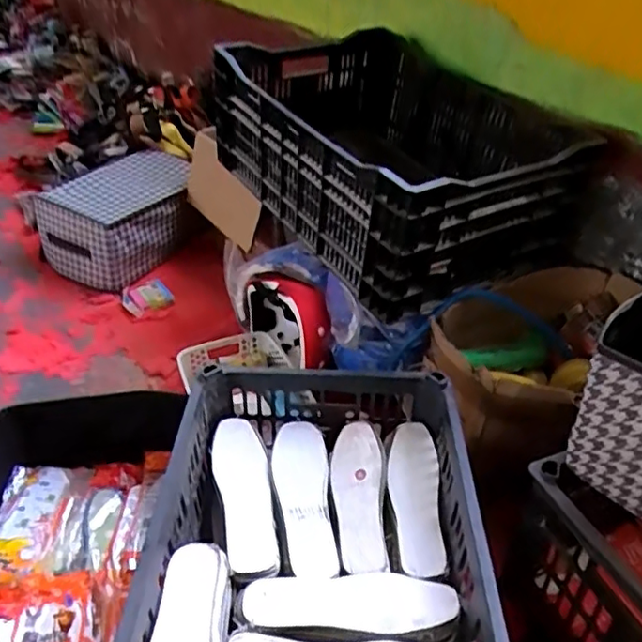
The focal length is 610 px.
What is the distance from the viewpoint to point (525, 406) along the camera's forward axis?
33.40 inches

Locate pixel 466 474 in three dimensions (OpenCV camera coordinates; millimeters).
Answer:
(169, 177, 704)

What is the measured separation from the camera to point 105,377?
1282 mm

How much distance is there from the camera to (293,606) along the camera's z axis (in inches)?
25.52

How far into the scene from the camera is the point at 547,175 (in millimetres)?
903

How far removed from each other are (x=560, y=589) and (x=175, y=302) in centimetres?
110.7

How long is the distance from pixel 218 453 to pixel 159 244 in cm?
86.7

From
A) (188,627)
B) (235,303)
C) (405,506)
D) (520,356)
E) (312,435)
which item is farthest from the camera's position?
(235,303)

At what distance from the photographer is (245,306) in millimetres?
1254

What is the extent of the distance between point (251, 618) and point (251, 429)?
0.902 feet

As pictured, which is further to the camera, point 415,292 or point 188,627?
point 415,292

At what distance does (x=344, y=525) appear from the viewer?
74.9cm

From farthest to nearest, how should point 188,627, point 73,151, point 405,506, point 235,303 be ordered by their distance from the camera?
point 73,151
point 235,303
point 405,506
point 188,627

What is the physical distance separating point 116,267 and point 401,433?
3.319 feet

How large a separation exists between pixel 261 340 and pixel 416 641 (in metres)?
0.69

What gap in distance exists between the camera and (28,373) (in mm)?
1266

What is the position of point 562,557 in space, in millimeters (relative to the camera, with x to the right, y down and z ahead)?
(292, 285, 737)

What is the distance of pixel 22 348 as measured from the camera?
53.38 inches

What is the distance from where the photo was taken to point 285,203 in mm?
1062

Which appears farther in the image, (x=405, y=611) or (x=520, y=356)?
(x=520, y=356)

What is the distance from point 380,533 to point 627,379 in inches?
13.28

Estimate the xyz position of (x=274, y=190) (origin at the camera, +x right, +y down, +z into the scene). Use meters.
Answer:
(-0.081, -0.229, 1.065)

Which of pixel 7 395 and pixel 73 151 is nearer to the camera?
pixel 7 395
